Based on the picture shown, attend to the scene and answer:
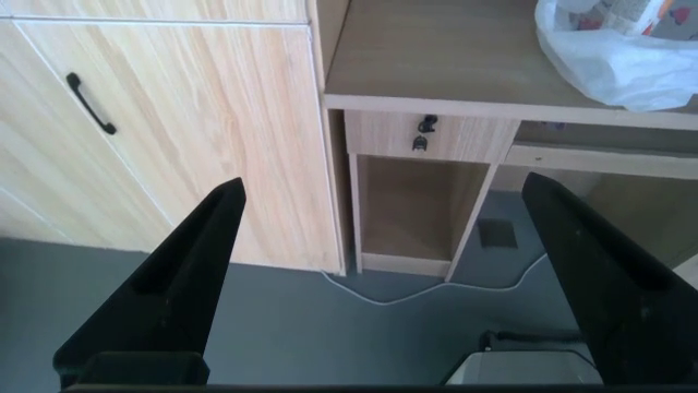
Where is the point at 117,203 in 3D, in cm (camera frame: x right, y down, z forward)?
(-61.0, -1.0, 94.5)

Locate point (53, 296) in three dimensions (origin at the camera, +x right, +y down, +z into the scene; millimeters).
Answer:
(-984, 297, 1200)

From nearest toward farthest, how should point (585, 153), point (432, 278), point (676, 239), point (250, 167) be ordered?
point (585, 153) < point (250, 167) < point (676, 239) < point (432, 278)

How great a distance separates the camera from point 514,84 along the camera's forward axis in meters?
0.58

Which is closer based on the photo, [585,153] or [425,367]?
[585,153]

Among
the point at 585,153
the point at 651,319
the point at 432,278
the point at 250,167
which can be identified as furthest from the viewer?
the point at 432,278

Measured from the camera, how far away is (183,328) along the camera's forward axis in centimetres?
8.9

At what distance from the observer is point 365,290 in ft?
3.78

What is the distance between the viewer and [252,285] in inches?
46.71

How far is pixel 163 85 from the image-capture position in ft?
1.97

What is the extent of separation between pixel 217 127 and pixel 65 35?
253 millimetres

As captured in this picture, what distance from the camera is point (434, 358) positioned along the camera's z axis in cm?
102.1

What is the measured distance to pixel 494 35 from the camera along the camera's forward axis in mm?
670

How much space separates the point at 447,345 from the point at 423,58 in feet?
2.61

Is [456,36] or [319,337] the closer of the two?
[456,36]

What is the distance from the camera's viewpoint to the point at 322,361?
3.376 ft

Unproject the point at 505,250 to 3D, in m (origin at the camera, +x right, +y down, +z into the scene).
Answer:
(0.531, 0.147, 1.206)

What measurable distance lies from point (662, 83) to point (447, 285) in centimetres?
79.1

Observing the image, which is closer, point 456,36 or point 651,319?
point 651,319

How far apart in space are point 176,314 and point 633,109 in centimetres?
65.4

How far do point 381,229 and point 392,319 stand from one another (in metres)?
0.27

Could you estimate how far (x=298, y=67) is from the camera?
0.54 meters

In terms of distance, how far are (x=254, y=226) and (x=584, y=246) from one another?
89.7cm
